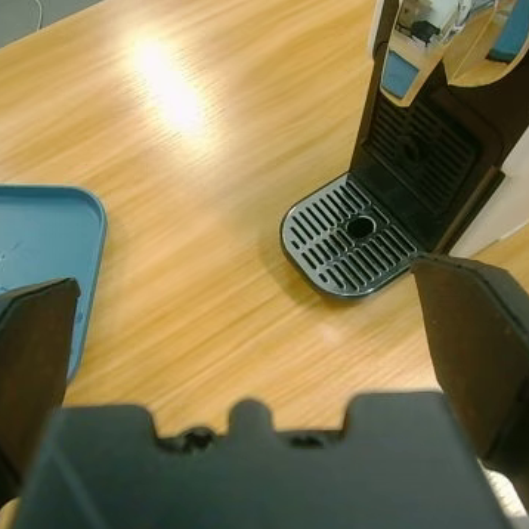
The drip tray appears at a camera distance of 0.294 meters.
